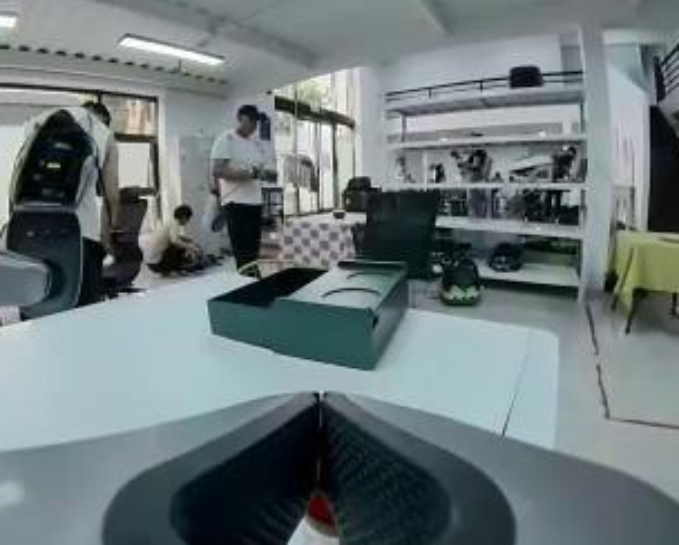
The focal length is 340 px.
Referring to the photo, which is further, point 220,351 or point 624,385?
point 624,385

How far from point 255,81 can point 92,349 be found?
5.32 meters

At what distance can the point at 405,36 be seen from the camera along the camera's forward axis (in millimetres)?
3421

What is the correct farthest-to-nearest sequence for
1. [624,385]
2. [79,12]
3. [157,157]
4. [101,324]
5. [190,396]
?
[157,157] → [79,12] → [624,385] → [101,324] → [190,396]

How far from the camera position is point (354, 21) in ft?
10.21

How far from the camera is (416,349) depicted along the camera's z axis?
1.536 ft

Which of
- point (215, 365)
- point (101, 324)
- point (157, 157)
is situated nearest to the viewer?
point (215, 365)

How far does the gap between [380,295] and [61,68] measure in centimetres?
510.7

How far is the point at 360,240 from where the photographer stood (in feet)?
7.38

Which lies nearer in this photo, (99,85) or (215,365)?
(215,365)

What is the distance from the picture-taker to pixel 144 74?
3906 mm

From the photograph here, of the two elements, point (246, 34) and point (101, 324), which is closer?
point (101, 324)

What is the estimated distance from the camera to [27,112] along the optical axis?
3.12 meters

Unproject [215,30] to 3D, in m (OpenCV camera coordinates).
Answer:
(-1.315, -2.557, 2.916)

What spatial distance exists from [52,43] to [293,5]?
9.712 feet

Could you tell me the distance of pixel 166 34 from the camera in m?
3.07

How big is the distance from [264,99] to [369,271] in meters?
5.29

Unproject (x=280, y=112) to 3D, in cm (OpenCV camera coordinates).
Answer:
(-96.0, -259.3, 506.0)

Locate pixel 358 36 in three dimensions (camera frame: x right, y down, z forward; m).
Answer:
(0.253, -2.855, 3.530)

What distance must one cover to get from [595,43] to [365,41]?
2.63m

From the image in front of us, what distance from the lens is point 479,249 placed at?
3.56 metres

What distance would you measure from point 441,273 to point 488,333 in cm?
248.9

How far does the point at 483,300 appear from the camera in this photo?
2.91 meters
